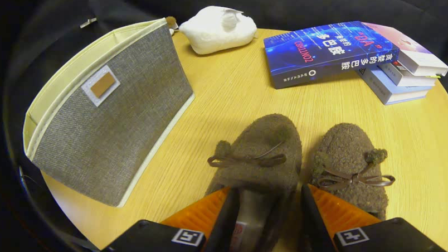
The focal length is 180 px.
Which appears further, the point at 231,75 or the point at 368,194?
the point at 231,75

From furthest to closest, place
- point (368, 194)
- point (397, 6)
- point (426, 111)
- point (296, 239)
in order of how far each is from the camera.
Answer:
point (397, 6), point (426, 111), point (296, 239), point (368, 194)

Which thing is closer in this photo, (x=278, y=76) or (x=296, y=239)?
(x=296, y=239)

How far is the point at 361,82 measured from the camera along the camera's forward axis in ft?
0.975

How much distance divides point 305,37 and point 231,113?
10.31 inches

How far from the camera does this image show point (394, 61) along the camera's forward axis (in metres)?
0.230

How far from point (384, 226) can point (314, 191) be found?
0.068 meters

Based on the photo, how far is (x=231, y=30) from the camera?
370 millimetres

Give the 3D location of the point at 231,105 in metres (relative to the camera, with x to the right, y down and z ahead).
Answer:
(0.011, -0.041, 0.320)

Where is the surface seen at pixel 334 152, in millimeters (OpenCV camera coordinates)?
(108, 33, 157)

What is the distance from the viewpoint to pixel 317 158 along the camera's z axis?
0.165 meters

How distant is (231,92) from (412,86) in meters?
0.388

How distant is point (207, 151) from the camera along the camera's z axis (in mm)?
268

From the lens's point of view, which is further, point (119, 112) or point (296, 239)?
point (119, 112)

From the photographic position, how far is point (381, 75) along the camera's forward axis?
25.2cm

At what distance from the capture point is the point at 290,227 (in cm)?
16.5

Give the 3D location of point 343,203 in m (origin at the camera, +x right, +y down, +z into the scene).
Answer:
(0.073, 0.060, 0.089)

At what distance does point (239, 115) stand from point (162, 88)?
136 millimetres

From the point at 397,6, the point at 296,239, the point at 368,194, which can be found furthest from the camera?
the point at 397,6

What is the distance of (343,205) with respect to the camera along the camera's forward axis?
8.6 cm

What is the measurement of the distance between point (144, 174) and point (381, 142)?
1.251 feet

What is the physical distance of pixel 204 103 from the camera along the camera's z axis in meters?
0.336

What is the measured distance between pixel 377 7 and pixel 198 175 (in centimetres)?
77.5
